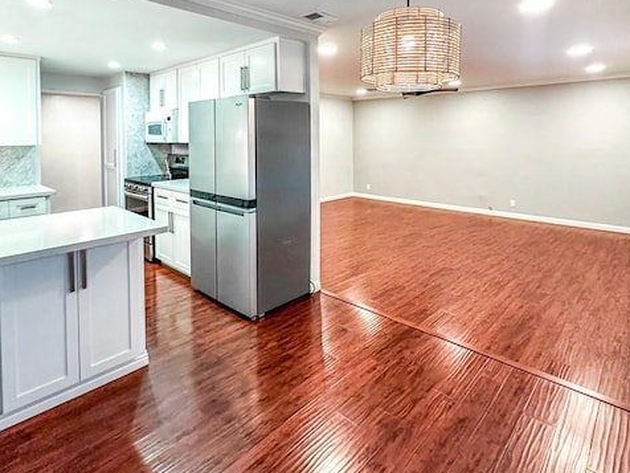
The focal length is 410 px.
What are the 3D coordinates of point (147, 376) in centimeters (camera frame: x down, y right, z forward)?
(91, -110, 273)

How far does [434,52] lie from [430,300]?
2664mm

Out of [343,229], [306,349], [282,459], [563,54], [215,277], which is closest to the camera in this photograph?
[282,459]

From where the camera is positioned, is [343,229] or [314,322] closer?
[314,322]

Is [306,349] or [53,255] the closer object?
[53,255]

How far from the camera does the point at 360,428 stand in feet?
7.58

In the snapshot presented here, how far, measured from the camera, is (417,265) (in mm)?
5174

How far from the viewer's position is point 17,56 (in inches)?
163

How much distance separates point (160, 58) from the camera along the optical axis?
4.44 m

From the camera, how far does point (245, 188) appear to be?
3.43 m

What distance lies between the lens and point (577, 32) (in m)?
4.05

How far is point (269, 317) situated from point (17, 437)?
6.30 feet

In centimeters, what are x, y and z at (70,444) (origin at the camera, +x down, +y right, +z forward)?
(104, -124, 212)

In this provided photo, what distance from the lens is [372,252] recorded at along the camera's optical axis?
574 centimetres

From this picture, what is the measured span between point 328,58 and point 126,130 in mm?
2833

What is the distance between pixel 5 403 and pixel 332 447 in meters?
1.75

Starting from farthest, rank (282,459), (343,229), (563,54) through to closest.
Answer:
(343,229)
(563,54)
(282,459)

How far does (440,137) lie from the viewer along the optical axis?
886 centimetres

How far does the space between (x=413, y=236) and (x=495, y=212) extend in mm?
2721

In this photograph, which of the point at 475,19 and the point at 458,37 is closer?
the point at 458,37

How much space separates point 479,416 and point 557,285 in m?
2.77

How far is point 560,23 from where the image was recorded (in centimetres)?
373

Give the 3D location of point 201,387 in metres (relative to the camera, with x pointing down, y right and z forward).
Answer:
(0.94, -0.71, 2.63)
